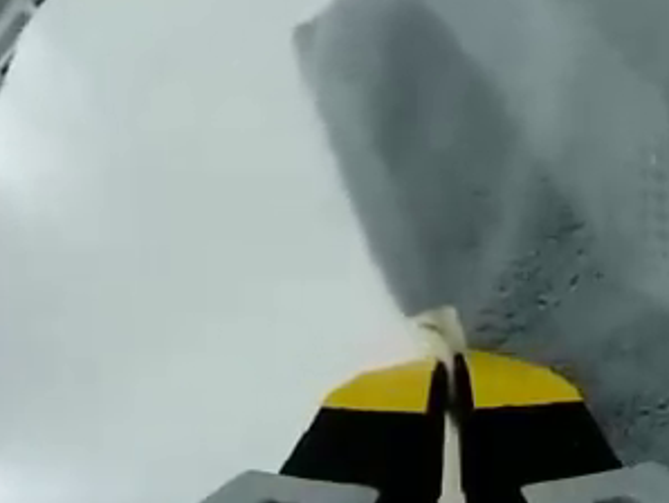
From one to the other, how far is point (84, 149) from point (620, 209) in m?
0.340

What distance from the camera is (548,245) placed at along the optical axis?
123 millimetres

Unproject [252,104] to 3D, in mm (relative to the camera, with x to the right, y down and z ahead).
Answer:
(-40, -67, 217)

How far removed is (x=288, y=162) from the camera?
0.189 meters

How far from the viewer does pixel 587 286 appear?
0.370 ft

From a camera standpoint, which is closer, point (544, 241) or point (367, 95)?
point (544, 241)

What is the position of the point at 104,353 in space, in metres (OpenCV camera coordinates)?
(-0.118, 0.056, 0.220)

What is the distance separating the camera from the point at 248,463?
0.509ft

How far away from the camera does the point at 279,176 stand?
189 millimetres

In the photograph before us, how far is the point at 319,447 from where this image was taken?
81 mm

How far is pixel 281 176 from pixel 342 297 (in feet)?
0.198

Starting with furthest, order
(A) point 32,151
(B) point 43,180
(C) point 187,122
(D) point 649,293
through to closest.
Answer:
(A) point 32,151, (B) point 43,180, (C) point 187,122, (D) point 649,293

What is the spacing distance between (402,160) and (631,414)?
0.108m

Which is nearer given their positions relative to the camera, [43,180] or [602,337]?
[602,337]

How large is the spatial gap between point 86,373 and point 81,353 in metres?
0.013

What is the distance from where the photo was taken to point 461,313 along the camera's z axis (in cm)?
12.9

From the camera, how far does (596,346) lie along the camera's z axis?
0.346 feet

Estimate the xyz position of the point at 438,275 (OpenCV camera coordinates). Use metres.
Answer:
(0.030, 0.007, 0.137)

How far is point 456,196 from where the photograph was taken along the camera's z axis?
14.4 centimetres

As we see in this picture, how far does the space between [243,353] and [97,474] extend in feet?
0.403

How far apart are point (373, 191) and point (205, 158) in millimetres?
100

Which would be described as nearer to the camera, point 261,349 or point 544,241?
point 544,241

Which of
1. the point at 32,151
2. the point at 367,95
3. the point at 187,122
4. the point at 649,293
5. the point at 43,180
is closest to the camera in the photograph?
the point at 649,293
